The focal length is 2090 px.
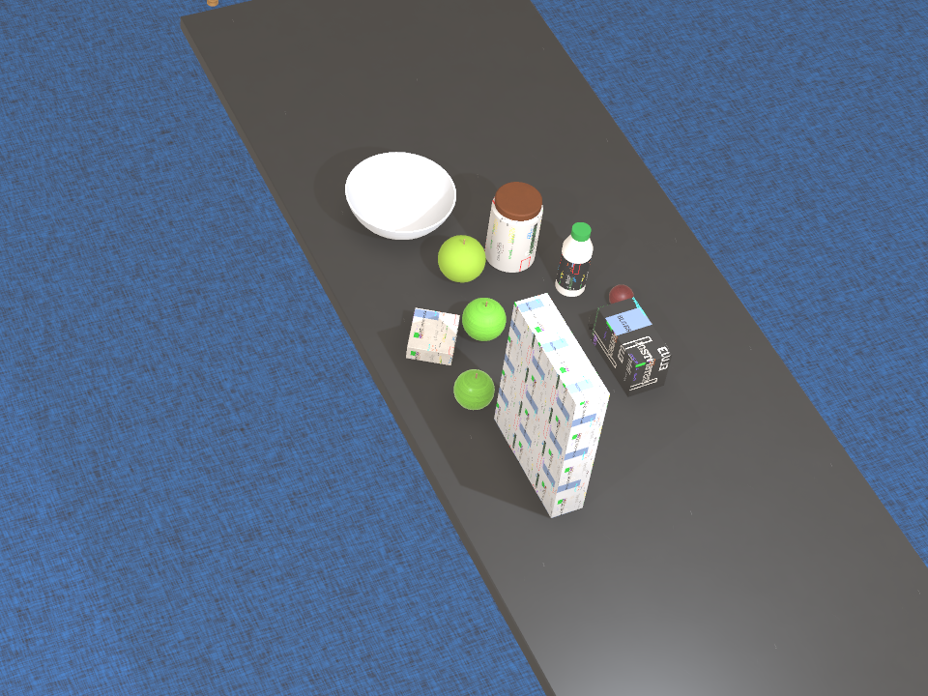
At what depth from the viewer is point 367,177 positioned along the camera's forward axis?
3.421 metres

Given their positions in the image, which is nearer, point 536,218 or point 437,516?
point 536,218

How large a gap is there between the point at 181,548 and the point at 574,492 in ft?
4.049

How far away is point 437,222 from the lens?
3.334 metres

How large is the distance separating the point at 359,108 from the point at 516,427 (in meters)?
0.757

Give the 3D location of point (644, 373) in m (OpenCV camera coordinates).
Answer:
(0.275, 0.039, 3.191)

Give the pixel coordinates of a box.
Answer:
[550, 404]

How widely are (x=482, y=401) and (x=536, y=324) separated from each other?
24.6 cm

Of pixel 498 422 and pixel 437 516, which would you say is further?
pixel 437 516

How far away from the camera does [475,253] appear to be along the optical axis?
329.5 cm

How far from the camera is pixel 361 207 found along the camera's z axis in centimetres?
340.0

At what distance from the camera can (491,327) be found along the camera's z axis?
322.4 cm

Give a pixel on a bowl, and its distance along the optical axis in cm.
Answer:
[400,194], 344.2 cm

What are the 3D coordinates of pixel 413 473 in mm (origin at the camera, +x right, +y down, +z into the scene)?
(-102, 251, 4199)

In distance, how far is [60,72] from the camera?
483.3 cm

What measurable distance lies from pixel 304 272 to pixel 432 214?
1.141 meters

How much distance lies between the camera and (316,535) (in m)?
4.082

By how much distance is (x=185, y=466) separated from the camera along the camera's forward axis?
13.636 feet

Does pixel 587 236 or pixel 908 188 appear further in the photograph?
pixel 908 188
